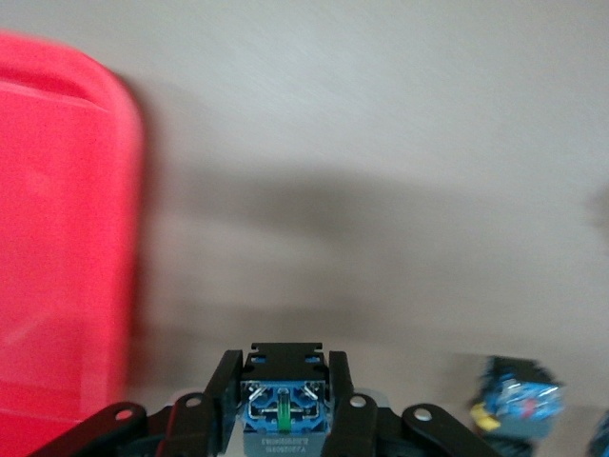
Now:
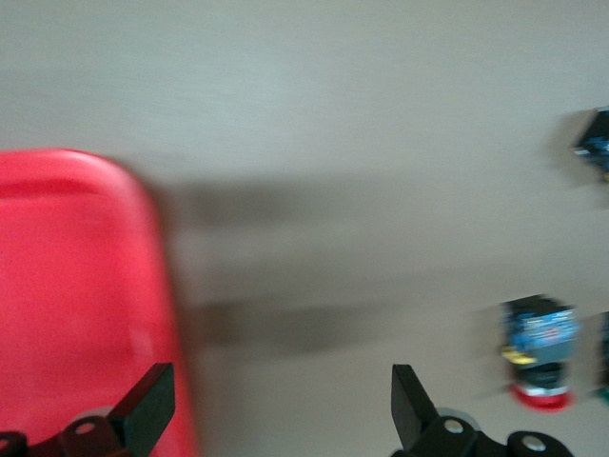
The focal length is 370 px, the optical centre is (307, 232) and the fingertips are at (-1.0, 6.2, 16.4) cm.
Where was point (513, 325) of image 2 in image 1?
[490, 382]
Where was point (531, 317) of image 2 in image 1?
[510, 379]
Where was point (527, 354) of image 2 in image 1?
[494, 417]
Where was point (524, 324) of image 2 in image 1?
[503, 385]
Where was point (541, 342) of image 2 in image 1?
[513, 410]
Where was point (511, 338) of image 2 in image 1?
[484, 395]
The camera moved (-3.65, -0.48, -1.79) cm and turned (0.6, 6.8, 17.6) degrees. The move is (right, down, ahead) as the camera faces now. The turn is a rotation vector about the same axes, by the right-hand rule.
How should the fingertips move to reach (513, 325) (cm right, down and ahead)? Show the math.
In image 1: (490, 382)
Lens distortion: small
Without the rotation = (490, 382) rotated by (-0.6, -6.8, -17.6) degrees = (474, 325)
Shift in x = 474 - 513 = -39 px
Pixels from centre = 474 - 307 = 167 px
Depth = (focal length · move right - pixels from centre · move ahead) / shift = (370 · (-3.65) - 167 · (-1.79)) / (-39) = (-1350.5 - (-298.93)) / (-39) = -1051.57 / (-39) = 27.0 cm
Right of the camera ≈ 15.3 cm
Down from the camera ≈ 6.9 cm
From the fingertips = (right, down, depth) - fingertips = (15.3, 6.9, 27.0) - (-1.0, 6.2, 16.4) = (16.3, 0.7, 10.6) cm
Between the fingers? no
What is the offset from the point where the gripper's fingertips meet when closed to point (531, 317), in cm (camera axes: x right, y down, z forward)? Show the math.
In image 1: (510, 379)
Lens distortion: small
Without the rotation = (510, 379) rotated by (-0.6, -6.8, -17.6) degrees = (490, 316)
Shift in x = 490 - 531 = -41 px
Pixels from centre = 490 - 307 = 183 px
Depth = (focal length · move right - pixels from centre · move ahead) / shift = (370 · (-3.65) - 183 · (-1.79)) / (-41) = (-1350.5 - (-327.57)) / (-41) = -1022.93 / (-41) = 24.9 cm
Right of the camera ≈ 15.3 cm
Down from the camera ≈ 5.8 cm
From the fingertips = (right, down, depth) - fingertips = (15.3, 5.8, 24.9) - (-1.0, 6.2, 16.4) = (16.3, -0.4, 8.5) cm
Between the fingers? no
